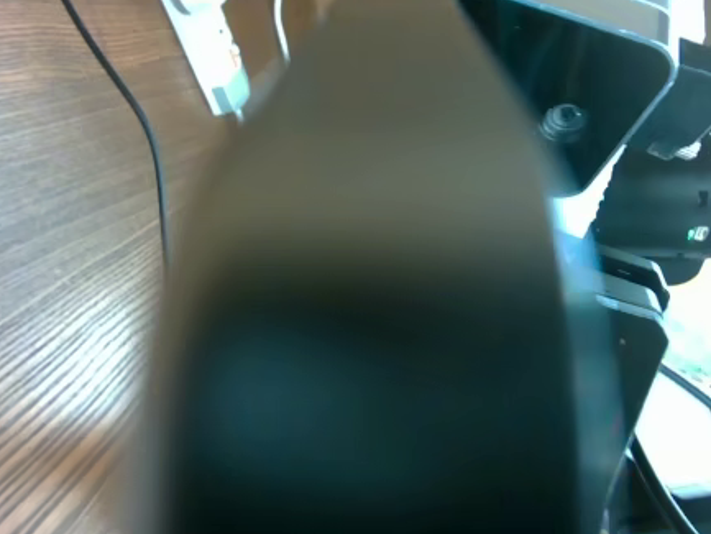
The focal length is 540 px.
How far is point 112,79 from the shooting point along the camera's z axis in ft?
1.373

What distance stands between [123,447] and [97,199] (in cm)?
18.6

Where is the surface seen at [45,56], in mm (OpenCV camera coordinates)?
(-202, -138, 364)

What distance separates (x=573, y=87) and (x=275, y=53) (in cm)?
62.7

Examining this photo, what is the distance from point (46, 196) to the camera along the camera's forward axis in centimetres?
36.1

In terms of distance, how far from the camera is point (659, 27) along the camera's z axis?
87 mm

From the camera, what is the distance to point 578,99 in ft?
0.331

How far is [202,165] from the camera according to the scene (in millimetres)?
522

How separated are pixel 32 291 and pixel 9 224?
0.142ft

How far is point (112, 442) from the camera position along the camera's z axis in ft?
1.323

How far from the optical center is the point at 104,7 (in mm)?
412

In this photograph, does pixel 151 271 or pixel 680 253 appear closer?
pixel 680 253

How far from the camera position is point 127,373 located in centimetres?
42.0

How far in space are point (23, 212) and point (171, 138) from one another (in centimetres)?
16.2

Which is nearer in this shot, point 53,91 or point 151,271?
point 53,91

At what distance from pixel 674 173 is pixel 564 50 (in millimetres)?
115

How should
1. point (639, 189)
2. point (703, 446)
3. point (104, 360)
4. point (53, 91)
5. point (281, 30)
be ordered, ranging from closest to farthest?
1. point (639, 189)
2. point (703, 446)
3. point (53, 91)
4. point (104, 360)
5. point (281, 30)

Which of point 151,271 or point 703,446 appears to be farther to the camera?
point 151,271

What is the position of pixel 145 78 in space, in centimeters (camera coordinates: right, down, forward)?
(-17.2, -15.5, 45.2)

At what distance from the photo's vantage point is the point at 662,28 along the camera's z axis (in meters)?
0.087

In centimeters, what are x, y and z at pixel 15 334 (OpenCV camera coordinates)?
(-20.5, 4.1, 33.6)

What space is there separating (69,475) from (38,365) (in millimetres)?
80

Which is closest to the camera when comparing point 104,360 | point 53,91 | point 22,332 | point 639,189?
point 639,189
